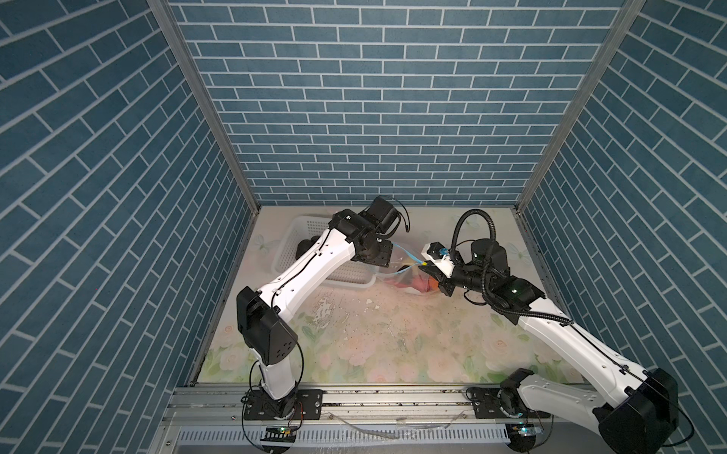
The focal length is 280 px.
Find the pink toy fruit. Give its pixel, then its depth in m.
(422, 282), 0.791 m
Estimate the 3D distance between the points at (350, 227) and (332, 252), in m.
0.06
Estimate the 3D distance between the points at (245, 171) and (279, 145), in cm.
20.9
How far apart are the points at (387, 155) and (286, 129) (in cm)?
37.4
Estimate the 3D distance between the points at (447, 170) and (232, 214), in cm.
87.3
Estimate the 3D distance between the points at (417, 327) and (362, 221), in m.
0.51
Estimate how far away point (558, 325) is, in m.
0.49
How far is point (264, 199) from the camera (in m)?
1.25
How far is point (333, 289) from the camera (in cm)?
97.9
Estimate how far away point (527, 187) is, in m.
1.18
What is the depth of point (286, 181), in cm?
116.5
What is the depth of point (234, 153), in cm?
104.6
